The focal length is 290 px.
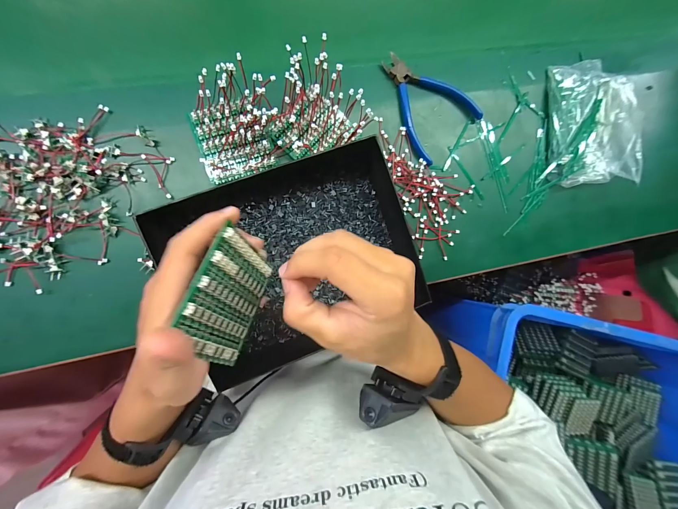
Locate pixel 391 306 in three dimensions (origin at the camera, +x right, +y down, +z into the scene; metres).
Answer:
(0.030, 0.030, 0.164)

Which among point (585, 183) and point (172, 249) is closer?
point (172, 249)

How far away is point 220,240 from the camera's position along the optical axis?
0.627ft

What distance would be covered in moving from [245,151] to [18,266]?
27.1 centimetres

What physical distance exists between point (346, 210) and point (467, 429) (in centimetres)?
25.9

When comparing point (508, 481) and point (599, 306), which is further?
point (599, 306)

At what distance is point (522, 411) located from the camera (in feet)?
0.935

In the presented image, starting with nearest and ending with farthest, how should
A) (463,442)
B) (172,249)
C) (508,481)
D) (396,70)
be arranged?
1. (172,249)
2. (508,481)
3. (463,442)
4. (396,70)

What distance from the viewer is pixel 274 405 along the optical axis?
28.7cm

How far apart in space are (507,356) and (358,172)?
37.3 centimetres

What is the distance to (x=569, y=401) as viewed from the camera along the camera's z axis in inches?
22.71

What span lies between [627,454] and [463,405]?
606mm

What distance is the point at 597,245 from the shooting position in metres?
0.445

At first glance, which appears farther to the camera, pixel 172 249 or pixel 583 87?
pixel 583 87

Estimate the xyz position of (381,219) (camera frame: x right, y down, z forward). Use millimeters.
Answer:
(50, -41, 338)

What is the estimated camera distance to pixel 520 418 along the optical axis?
0.919 feet

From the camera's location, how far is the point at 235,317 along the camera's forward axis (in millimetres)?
221

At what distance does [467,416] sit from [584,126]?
0.422 m

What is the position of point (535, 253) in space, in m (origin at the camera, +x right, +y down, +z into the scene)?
(0.284, -0.001, 0.414)

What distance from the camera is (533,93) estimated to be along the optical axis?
0.420 meters

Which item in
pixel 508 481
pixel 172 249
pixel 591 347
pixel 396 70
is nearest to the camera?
pixel 172 249

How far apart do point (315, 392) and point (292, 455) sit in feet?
0.272

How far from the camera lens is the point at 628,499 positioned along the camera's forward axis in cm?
57.8
